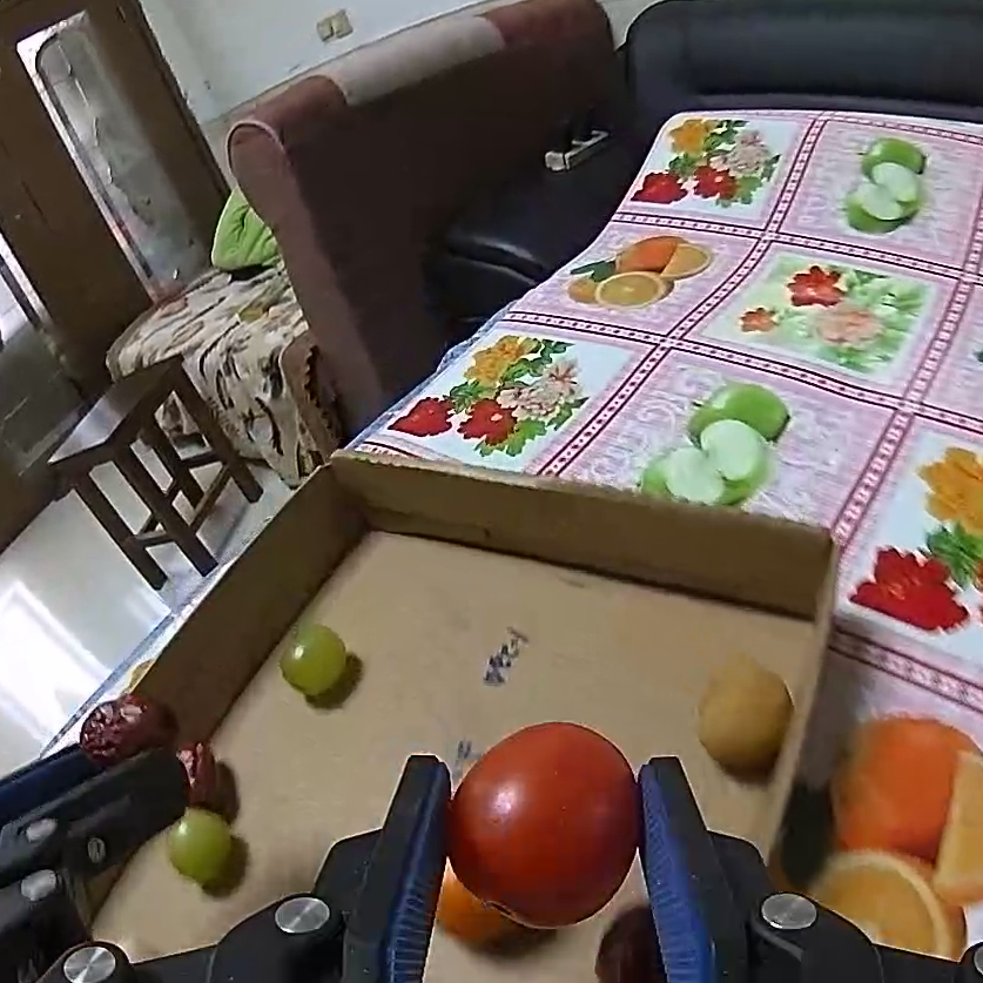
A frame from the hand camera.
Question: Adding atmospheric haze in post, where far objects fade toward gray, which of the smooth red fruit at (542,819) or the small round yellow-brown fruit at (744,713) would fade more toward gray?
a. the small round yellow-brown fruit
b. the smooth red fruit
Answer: a. the small round yellow-brown fruit

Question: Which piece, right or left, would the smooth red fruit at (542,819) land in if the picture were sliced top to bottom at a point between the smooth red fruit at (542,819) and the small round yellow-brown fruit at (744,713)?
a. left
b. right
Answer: a. left

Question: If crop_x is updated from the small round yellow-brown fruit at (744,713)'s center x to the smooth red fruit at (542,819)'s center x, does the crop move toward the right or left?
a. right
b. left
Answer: b. left

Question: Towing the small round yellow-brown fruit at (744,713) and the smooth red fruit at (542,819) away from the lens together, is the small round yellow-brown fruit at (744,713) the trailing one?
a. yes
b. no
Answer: b. no

